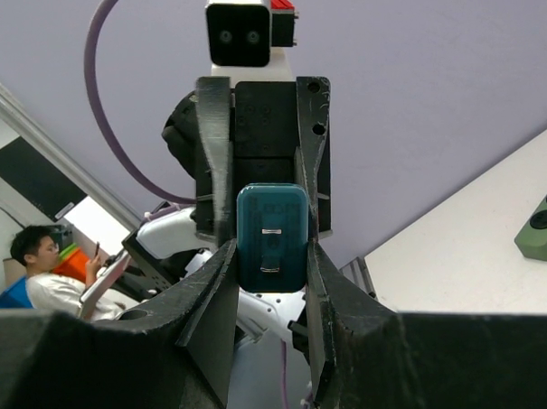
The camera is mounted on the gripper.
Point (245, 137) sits 228 mm from the camera.
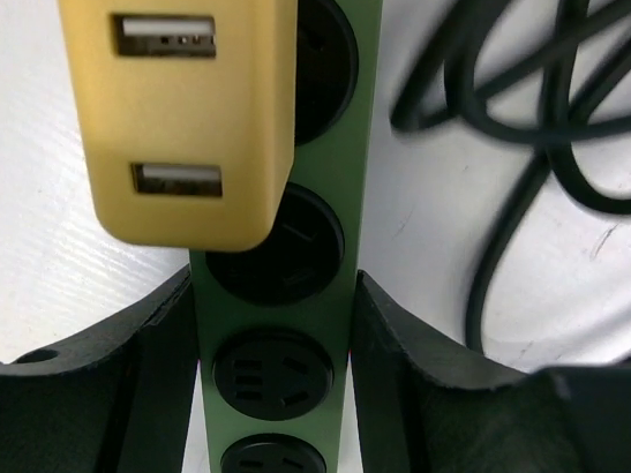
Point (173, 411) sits 104 mm from the camera.
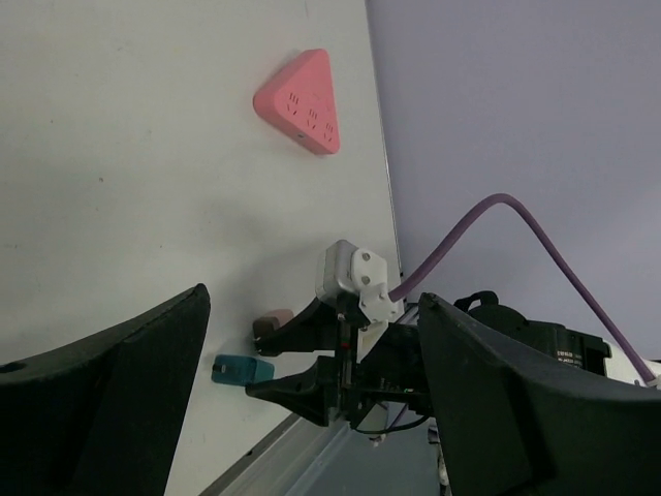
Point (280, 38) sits 522 mm from the camera.
